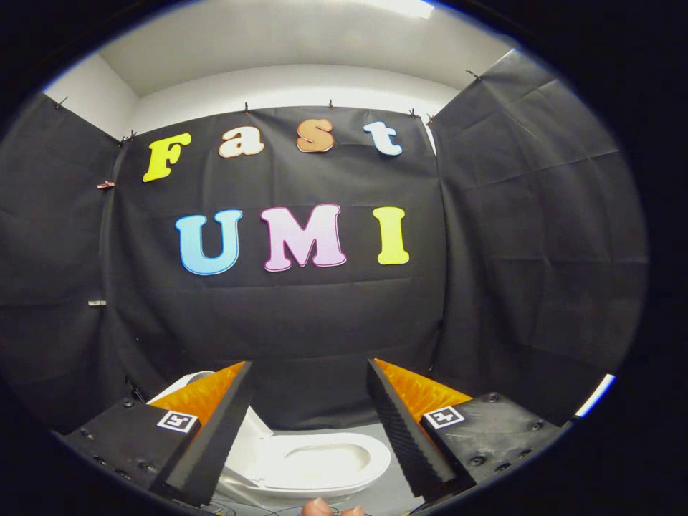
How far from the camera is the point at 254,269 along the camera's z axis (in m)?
0.938

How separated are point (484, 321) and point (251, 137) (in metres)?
1.531

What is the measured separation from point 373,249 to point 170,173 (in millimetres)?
1143

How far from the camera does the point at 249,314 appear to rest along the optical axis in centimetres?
91.9

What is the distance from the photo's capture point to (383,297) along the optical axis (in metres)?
1.048

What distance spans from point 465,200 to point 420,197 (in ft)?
0.799

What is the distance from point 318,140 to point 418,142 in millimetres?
578

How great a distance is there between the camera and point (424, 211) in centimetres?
109.7

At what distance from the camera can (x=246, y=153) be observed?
97.8cm

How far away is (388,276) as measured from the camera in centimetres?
105.7

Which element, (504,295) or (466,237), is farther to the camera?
(466,237)

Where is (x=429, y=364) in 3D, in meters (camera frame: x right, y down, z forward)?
(0.515, 0.687, 1.125)

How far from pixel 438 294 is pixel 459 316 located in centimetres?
17.6

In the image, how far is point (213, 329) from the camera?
879mm

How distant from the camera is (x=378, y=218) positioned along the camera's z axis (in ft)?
3.491

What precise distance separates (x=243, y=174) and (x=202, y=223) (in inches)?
13.16

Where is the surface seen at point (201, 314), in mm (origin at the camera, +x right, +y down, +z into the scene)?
(-632, 294, 867)

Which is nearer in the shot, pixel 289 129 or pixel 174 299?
pixel 174 299

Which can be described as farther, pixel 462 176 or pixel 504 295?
pixel 462 176

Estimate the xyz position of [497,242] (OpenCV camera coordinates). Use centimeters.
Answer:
(63.4, -7.3, 78.9)

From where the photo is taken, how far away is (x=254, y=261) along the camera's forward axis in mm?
942
